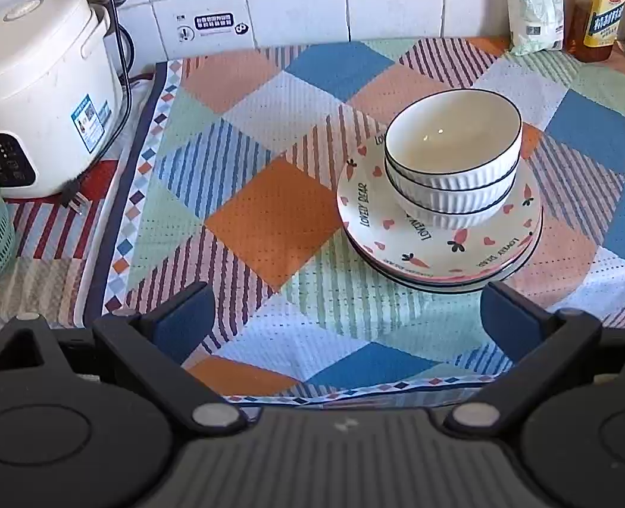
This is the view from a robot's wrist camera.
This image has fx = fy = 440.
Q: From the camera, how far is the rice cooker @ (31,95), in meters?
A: About 0.408 meters.
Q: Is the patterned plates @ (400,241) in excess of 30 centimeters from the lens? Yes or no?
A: Yes
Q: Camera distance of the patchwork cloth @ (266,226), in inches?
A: Its depth is about 18.5 inches.
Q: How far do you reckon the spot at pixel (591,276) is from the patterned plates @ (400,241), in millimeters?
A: That's roughly 203 millimeters.
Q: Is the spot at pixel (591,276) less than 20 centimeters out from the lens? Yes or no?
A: No
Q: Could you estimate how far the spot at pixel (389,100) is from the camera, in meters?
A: I'd estimate 0.561 meters.
